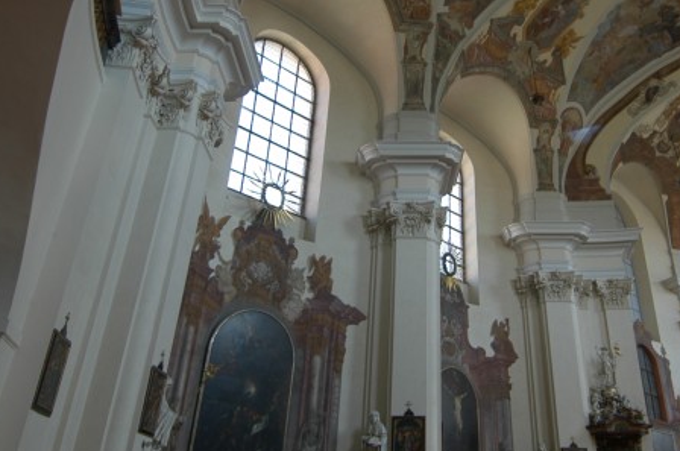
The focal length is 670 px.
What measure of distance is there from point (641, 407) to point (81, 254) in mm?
10247

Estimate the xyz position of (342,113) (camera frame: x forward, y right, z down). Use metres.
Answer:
(11.72, 0.06, -1.98)

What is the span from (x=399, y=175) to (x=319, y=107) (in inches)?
76.7

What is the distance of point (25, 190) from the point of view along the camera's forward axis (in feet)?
15.0

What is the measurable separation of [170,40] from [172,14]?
0.99 ft

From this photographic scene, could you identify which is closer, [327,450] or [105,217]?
[105,217]

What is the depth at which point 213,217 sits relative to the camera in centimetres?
904

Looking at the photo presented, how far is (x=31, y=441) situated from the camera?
17.8 feet

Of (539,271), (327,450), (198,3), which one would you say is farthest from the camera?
(539,271)

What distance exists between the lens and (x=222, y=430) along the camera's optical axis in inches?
329

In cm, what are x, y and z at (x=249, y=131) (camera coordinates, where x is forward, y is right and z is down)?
(1038, -136, -146)

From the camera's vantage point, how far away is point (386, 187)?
36.3ft

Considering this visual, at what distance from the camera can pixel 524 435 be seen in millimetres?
11615

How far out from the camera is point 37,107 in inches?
171

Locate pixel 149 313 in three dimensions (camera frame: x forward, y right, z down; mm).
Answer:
(6725, -1812, 833)

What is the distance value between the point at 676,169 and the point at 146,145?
13.9m

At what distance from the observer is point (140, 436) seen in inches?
262

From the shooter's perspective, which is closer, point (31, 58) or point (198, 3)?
point (31, 58)

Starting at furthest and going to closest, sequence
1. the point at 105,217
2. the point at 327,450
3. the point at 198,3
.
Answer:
the point at 327,450
the point at 198,3
the point at 105,217

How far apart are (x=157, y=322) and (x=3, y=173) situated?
273 centimetres

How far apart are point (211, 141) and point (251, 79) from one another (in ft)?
3.78

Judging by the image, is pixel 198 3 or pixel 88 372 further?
pixel 198 3

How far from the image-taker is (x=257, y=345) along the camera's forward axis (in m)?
9.04
